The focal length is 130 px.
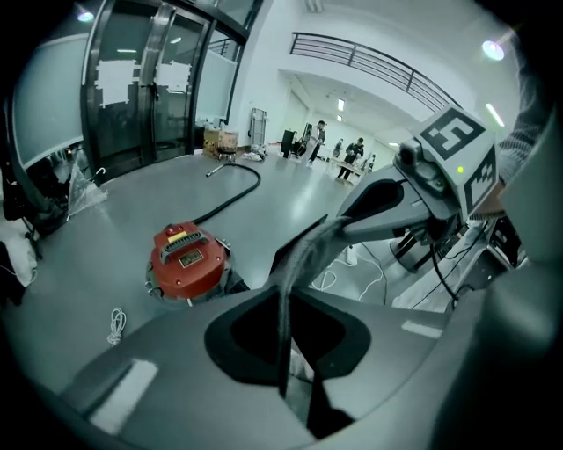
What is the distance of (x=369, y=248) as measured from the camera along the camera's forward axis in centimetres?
136.4

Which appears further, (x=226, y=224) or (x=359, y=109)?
(x=359, y=109)

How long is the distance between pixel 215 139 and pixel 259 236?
7.315 feet

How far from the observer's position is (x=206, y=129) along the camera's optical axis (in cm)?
203.3

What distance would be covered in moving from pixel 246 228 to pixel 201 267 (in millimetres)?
771

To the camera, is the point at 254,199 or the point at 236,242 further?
the point at 254,199

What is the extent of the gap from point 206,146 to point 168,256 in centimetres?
274.9

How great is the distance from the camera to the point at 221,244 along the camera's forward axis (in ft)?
1.343

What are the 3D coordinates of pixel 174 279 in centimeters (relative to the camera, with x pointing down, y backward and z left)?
(14.1, -26.1, 26.3)

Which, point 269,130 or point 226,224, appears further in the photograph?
point 269,130

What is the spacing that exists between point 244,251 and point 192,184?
3.737 feet

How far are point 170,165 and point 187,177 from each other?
58.8 centimetres

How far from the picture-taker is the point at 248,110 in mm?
2524

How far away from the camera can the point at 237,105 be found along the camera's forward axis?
224.8 centimetres

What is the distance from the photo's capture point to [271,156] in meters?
3.457

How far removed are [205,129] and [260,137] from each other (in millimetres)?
1624

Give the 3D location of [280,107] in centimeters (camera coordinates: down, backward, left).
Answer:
(-380.6, -356.1, 2.9)

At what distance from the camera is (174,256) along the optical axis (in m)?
0.300

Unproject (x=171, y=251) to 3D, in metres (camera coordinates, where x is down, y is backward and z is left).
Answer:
(0.073, -0.274, 0.276)

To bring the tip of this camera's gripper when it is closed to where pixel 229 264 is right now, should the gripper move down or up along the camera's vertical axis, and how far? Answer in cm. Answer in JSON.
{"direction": "down", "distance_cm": 7.5}

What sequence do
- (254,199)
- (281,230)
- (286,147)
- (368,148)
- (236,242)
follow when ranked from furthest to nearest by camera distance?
(368,148), (286,147), (254,199), (281,230), (236,242)

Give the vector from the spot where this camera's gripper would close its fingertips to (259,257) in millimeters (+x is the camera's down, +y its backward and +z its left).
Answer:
(188, -777, 159)

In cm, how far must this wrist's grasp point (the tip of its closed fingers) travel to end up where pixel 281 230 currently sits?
106.6

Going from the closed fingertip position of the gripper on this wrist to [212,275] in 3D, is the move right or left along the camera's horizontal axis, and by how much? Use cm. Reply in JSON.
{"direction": "left", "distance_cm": 18.9}

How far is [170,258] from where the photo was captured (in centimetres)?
29.0

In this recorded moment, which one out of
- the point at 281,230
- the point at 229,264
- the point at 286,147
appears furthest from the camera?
the point at 286,147

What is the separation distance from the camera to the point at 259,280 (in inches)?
29.86
